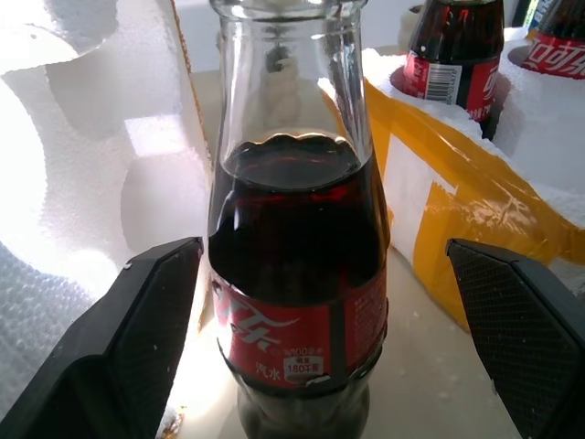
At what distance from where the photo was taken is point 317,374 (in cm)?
10.5

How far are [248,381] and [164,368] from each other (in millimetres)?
45

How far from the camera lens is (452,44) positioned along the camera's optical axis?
0.604 ft

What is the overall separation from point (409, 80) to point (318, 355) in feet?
0.548

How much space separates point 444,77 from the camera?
0.630ft

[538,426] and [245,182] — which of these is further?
[245,182]

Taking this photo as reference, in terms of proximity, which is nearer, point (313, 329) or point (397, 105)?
point (313, 329)

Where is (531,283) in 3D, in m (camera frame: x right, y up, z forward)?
(0.046, -0.012, 0.069)

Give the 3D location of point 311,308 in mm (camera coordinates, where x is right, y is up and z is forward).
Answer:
(5, -23, 93)

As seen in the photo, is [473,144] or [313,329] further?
[473,144]

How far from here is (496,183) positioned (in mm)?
140

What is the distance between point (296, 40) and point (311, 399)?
10.0 centimetres

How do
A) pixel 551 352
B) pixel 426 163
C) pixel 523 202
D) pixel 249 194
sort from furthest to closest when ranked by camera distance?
pixel 426 163
pixel 523 202
pixel 249 194
pixel 551 352

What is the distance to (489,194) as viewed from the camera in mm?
142

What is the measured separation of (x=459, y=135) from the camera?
0.158 m

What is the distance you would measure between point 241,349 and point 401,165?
12.8 cm

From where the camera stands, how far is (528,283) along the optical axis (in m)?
0.069

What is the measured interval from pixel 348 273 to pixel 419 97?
0.486 feet

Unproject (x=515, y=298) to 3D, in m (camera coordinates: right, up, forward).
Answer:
(0.045, -0.016, 0.072)

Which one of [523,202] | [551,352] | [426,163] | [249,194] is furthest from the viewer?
[426,163]

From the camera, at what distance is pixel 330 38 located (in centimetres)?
7.8

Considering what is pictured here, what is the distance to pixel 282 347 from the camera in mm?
100

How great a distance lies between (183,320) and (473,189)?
124 mm
